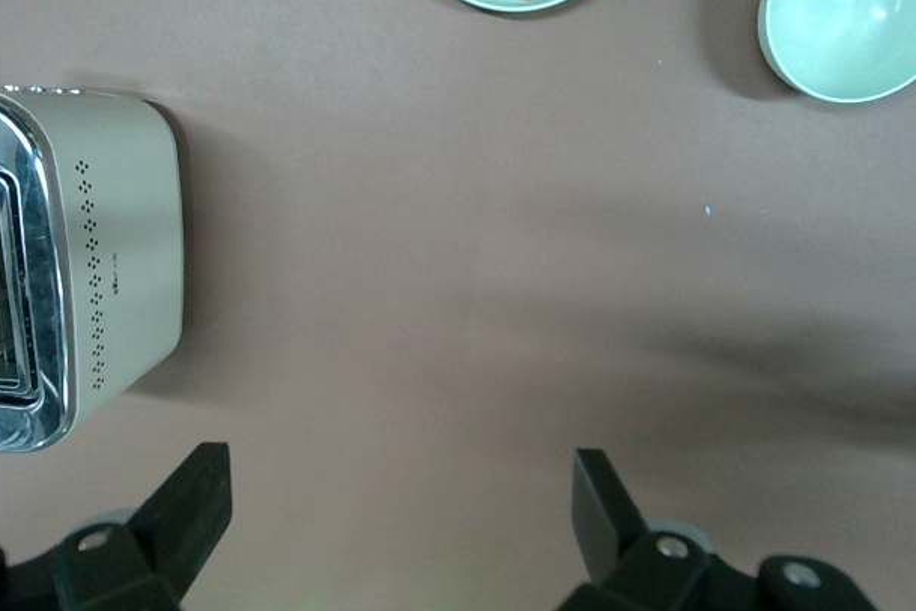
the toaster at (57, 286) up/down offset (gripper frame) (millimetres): 26 up
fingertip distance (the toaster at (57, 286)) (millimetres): 320
